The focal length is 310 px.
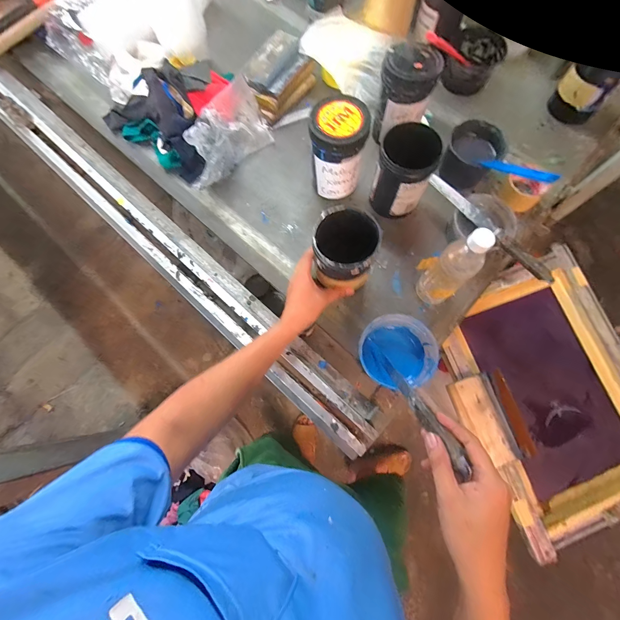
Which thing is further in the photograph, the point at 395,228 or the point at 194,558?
the point at 395,228

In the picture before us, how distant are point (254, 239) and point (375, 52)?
48.0 centimetres

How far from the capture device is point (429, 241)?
0.69 metres

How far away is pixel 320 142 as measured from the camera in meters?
0.54

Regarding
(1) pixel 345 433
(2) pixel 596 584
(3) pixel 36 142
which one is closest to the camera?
(1) pixel 345 433

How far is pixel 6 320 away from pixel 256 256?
1.53 m

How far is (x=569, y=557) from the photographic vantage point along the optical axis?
118.8cm

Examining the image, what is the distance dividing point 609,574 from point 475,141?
5.193 feet

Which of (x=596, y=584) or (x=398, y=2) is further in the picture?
(x=596, y=584)

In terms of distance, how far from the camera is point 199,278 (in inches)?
24.26

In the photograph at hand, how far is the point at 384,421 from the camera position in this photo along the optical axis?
1.30 meters

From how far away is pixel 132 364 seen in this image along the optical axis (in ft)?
5.10

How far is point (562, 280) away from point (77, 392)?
1890 mm

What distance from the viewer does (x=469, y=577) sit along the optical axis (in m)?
0.29

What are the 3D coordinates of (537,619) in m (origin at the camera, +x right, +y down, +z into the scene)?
(0.870, 1.181, 1.185)

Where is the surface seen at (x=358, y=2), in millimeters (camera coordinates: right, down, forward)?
(103, -658, 663)

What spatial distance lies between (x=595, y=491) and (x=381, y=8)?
1099mm

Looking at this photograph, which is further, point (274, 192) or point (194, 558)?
point (274, 192)

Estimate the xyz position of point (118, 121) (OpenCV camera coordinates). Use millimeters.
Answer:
(-454, -446, 736)

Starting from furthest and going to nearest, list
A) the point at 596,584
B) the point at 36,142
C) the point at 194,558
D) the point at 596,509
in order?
the point at 596,584 > the point at 36,142 > the point at 596,509 > the point at 194,558

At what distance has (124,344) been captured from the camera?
1.56 meters

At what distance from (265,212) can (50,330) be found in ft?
4.77

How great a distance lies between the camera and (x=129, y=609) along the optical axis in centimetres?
18.7
